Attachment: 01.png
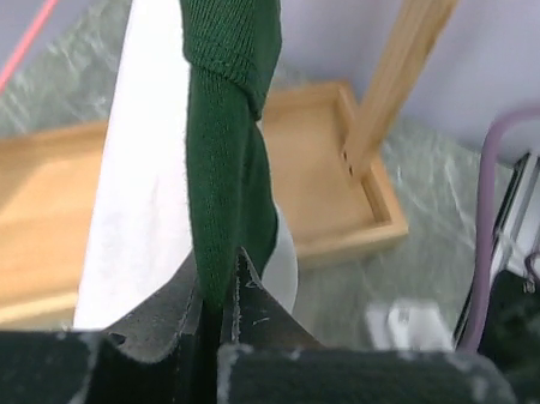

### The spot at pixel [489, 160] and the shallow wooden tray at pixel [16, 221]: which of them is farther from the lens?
The spot at pixel [489, 160].

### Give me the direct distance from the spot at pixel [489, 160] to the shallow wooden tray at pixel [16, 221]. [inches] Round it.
25in.

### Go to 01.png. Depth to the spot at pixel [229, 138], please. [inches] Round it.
4in.

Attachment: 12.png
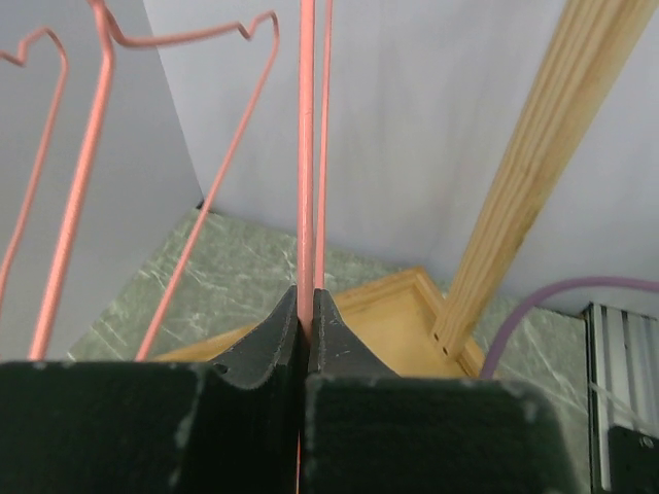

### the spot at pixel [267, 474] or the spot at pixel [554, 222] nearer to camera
The spot at pixel [267, 474].

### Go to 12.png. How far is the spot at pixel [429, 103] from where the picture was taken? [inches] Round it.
20in.

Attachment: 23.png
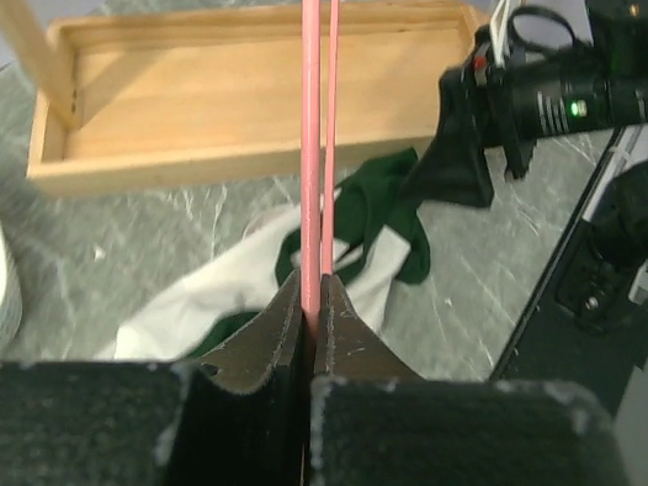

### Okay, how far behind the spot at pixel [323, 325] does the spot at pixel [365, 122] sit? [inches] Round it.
20in.

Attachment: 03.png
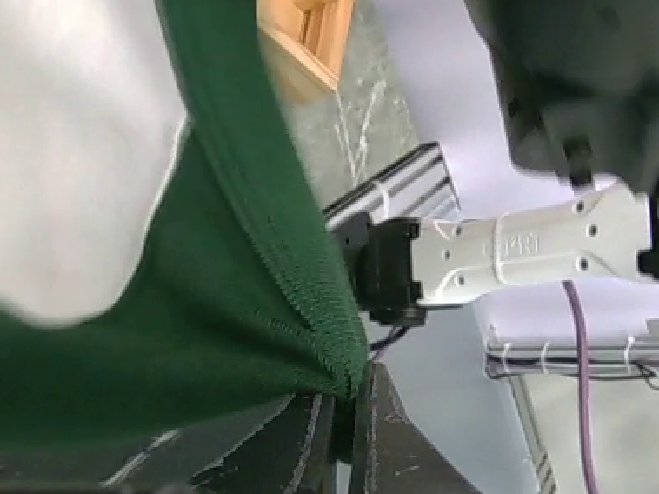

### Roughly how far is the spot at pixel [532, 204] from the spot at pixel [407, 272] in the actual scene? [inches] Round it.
14in.

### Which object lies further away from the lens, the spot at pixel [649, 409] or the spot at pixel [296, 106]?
The spot at pixel [649, 409].

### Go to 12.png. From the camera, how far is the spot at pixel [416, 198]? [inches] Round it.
24in.

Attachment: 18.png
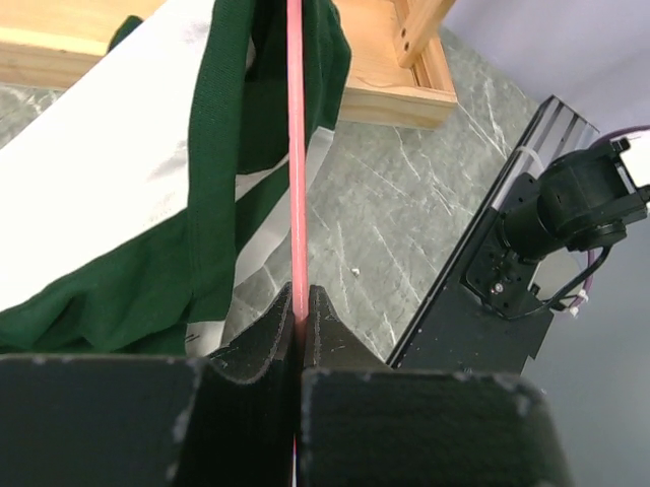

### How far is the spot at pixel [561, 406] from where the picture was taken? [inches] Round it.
16in.

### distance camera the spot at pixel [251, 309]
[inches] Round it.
14in.

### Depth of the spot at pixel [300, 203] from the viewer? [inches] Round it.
5in.

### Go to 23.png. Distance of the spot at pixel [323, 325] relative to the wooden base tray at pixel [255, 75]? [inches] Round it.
24in.

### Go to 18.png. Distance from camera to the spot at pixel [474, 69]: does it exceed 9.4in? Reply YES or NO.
YES.

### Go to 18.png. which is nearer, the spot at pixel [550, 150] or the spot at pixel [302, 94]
The spot at pixel [302, 94].

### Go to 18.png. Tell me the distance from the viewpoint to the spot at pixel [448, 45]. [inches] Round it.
23in.

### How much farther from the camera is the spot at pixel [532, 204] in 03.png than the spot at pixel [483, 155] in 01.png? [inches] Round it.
5in.

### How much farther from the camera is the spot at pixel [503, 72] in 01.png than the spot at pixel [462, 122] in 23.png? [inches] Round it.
12in.

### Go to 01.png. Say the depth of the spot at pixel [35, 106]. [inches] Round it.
26in.

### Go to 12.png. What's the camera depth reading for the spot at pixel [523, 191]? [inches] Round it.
13in.

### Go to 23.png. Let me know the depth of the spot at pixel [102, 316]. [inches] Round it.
20in.

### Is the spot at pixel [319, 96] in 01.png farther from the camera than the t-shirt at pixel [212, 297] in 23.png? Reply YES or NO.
YES.

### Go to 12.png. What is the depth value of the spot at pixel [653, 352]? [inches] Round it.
23in.

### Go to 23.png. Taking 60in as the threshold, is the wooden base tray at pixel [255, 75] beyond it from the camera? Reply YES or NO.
NO.

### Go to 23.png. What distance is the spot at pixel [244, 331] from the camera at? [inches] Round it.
4in.

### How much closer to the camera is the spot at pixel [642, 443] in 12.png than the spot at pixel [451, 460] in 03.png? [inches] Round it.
12in.

